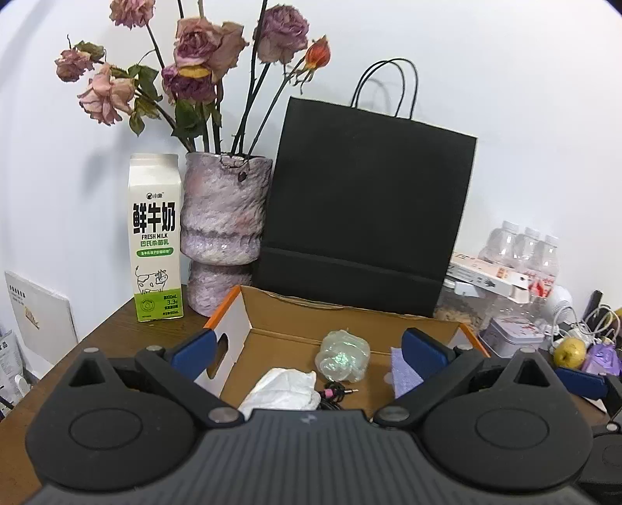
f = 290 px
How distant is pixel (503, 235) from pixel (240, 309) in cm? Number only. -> 45.5
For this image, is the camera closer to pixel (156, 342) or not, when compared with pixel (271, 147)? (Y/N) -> Y
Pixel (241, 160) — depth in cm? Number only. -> 33.6
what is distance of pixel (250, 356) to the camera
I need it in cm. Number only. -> 35.0
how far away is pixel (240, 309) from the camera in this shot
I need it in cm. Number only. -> 37.3
